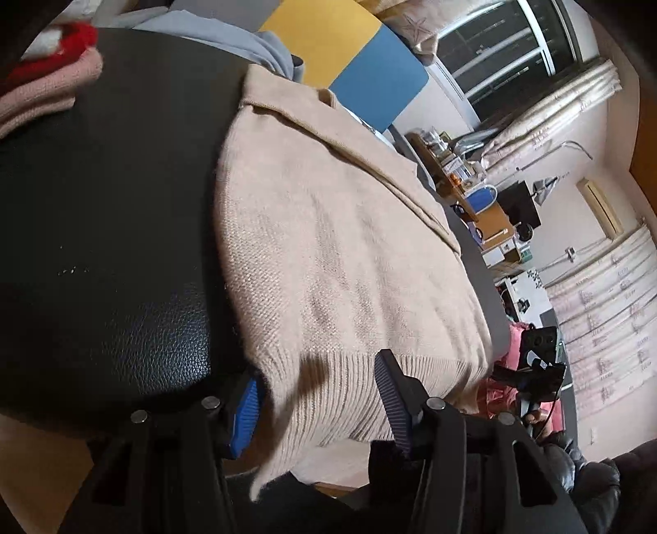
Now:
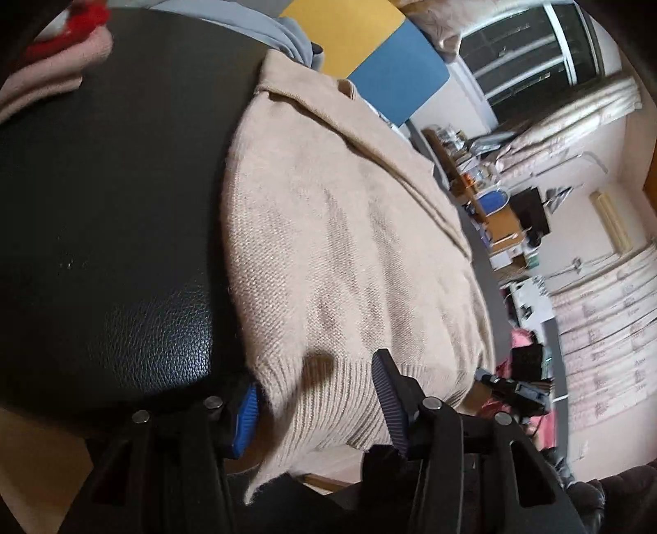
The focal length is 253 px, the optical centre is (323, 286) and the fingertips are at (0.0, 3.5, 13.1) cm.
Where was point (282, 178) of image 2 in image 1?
[270, 184]
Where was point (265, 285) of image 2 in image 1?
[260, 281]
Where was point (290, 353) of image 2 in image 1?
[287, 344]
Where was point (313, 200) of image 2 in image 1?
[300, 204]
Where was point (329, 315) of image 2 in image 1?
[322, 310]
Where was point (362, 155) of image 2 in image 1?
[346, 160]
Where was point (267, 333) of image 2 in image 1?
[264, 324]
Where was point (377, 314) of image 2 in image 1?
[368, 309]
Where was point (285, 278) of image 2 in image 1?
[278, 275]
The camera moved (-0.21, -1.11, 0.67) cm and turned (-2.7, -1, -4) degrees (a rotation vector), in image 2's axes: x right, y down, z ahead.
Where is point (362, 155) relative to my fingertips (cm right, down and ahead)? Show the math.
Match in image 1: (346, 160)
Lens distortion: too large to triangulate
Depth ≈ 26.3 cm
Right of the camera ≈ 4.5 cm
Down from the camera ≈ -15.3 cm
From the fingertips = (right, down, depth) - fingertips = (4.5, -15.3, 26.3) - (0.0, 3.5, 13.1) = (4.5, -18.8, 13.2) cm
Between the fingers? no
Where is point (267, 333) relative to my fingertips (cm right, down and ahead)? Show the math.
Match in image 1: (264, 324)
Lens distortion: small
Corrected for the turn = (264, 324) rotated by (2.7, 1, 4) degrees = (267, 308)
Parallax in y = 308 - 333 = -25 px
Pixels from centre = 308 - 286 = 22 px
Depth = (focal length · move down - pixels from centre · move ahead) / parallax = (253 · (-1.11) - 22 · 0.67) / (-25) = (-280.83 - 14.74) / (-25) = -295.57 / (-25) = 11.8 cm
Right of the camera = (x - centre x) · depth / focal length = (267 - 323) · 11.8 / 253 = -2.6 cm
Down from the camera = (y - centre y) · depth / focal length = (333 - 286) · 11.8 / 253 = 2.2 cm
From the fingertips = (right, down, depth) - fingertips = (-2.6, 2.2, 11.8) - (0.0, 3.5, 13.1) = (-2.6, -1.3, -1.3) cm
Between the fingers? maybe
